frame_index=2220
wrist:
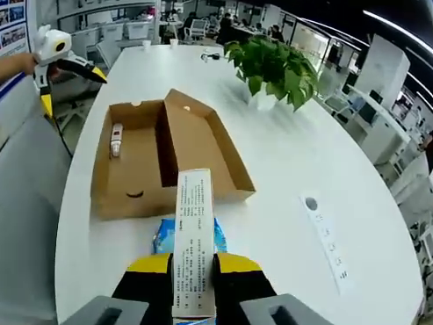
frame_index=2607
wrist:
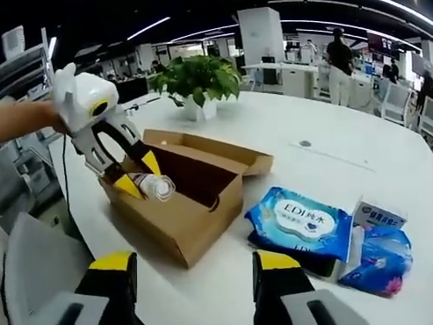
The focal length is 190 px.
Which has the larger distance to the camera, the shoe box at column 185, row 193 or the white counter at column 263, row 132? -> the white counter
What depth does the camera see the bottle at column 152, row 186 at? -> 21.4 centimeters
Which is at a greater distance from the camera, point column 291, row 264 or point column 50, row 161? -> point column 50, row 161
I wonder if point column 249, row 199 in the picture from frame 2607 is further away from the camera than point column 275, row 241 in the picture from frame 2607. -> yep
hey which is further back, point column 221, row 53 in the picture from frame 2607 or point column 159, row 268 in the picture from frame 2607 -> point column 221, row 53 in the picture from frame 2607
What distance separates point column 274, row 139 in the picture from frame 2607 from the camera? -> 57.5 centimeters
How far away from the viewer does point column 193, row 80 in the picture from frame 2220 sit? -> 81.6 centimeters
